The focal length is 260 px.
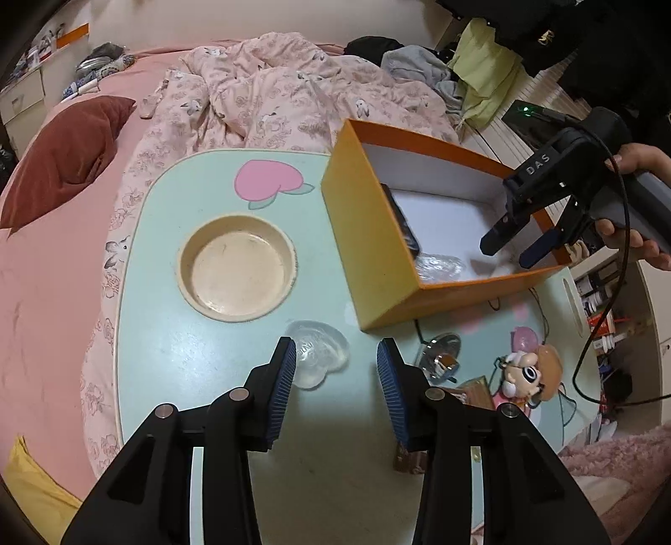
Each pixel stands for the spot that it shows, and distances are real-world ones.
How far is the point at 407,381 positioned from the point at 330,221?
14.0cm

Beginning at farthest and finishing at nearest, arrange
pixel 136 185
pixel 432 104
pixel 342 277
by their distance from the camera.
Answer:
pixel 432 104
pixel 136 185
pixel 342 277

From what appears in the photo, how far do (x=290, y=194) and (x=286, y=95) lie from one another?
0.37m

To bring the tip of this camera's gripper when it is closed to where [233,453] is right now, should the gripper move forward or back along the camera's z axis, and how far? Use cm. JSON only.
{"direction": "back", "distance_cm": 7.9}

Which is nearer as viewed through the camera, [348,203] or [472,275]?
[348,203]

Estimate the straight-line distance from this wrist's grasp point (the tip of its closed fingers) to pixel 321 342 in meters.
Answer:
0.02

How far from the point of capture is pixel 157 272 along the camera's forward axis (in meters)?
0.14

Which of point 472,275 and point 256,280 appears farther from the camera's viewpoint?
point 472,275

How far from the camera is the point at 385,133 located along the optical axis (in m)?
0.17

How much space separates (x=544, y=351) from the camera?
0.17 metres

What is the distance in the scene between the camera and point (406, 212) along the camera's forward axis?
22.1 centimetres

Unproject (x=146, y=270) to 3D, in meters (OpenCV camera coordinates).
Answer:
(-0.123, -0.007, 0.136)

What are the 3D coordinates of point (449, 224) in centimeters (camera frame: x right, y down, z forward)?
(11.4, -5.7, 23.5)

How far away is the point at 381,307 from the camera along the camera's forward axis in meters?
0.13

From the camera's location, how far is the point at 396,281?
11.7 cm

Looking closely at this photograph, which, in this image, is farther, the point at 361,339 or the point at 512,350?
the point at 512,350

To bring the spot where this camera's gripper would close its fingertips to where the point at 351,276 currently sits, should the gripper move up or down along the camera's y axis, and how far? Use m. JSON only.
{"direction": "up", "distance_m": 0.038}

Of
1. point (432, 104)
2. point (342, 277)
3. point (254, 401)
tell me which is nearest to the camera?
point (254, 401)

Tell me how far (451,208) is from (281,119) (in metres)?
0.33

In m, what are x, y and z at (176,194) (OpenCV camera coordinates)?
(-0.124, -0.068, 0.165)

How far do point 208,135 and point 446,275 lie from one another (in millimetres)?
604

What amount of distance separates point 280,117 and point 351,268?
36.8 centimetres

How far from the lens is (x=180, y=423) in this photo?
0.206 ft

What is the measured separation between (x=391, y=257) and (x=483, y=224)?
0.690 feet

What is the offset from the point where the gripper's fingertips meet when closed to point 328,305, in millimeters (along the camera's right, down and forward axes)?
(-4, -19, 34)

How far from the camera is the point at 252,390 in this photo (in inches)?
3.13

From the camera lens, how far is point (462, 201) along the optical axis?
0.861 feet
